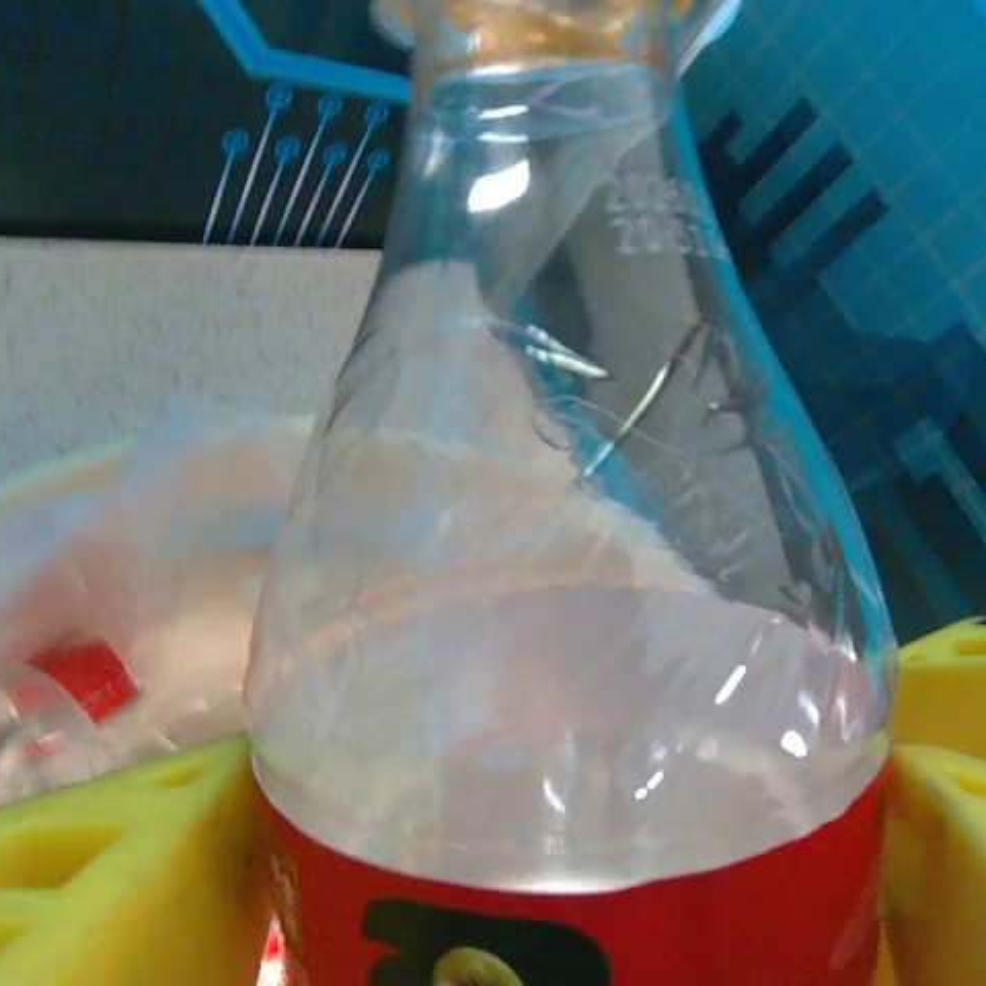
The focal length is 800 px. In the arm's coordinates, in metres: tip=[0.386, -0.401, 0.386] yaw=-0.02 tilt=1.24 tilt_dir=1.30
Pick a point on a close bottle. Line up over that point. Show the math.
Close bottle: pixel (572, 678)
Going straight down, the gripper lands at: (575, 785)
Gap right in the picture ~ -0.015 m
Gap up in the picture ~ 0.001 m
Picture right, in the arm's axes = (cos(yaw), sin(yaw)) = (cos(-0.02), sin(-0.02)) = (1.000, -0.020)
Picture up, in the arm's axes = (-sin(yaw), cos(yaw)) = (0.020, 1.000)
Move = gap right * picture right + gap up * picture up = -0.015 * (1.000, -0.020) + 0.001 * (0.020, 1.000) = (-0.015, 0.001) m
Goal = tip + move = (0.386, -0.401) + (-0.015, 0.001) = (0.371, -0.400) m
Length of the move = sqrt((-0.015)**2 + 0.001**2) = 0.015 m
Lined up already (within 0.02 m)? 0.015 < 0.02, so yes
